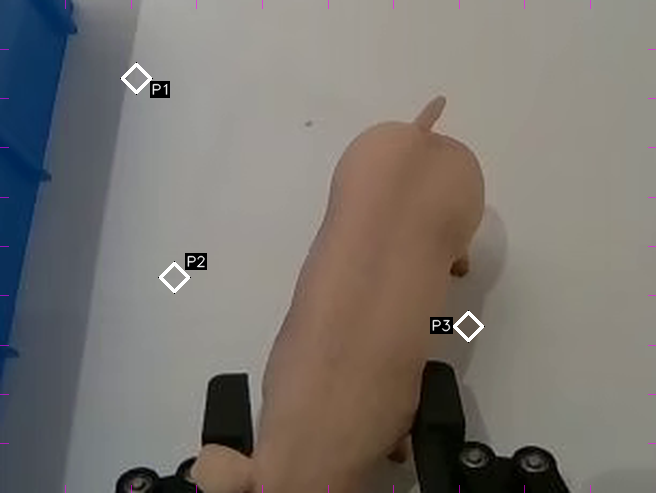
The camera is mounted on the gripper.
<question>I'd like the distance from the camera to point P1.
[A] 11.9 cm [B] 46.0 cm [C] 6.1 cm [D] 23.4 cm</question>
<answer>[D]</answer>
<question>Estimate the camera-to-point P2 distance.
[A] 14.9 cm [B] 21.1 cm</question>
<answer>[B]</answer>
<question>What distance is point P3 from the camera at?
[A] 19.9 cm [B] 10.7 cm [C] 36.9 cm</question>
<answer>[A]</answer>
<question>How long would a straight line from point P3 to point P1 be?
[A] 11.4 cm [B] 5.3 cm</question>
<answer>[A]</answer>
